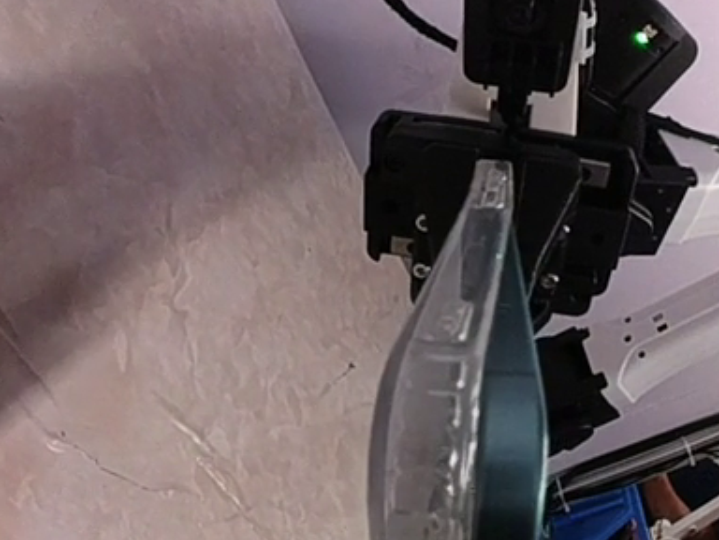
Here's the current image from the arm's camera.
Query: Depth to the point at (148, 239), please.
A. 15.1 centimetres
B. 29.8 centimetres
C. 7.7 centimetres
D. 58.9 centimetres
Result: B
Query: Please tell me whether the point at (321, 359) or the point at (710, 184) is farther from the camera.
A. the point at (710, 184)
B. the point at (321, 359)
Result: B
Query: From where this photo was taken, how far away is the point at (306, 368)?
A. 20.6 centimetres
B. 39.4 centimetres
Result: B
